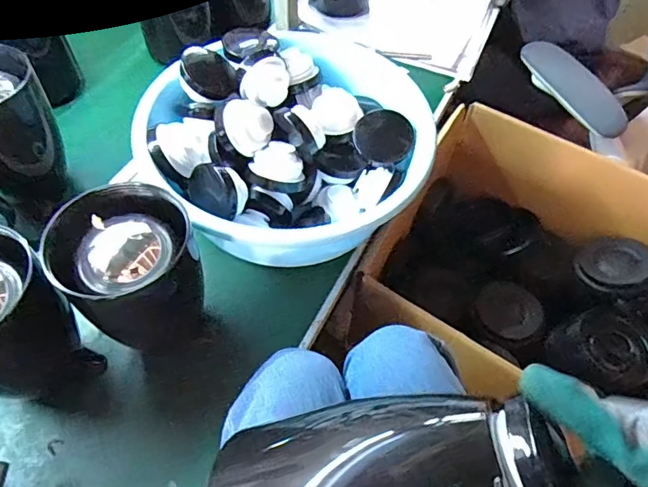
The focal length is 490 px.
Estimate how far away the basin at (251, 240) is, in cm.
67.4
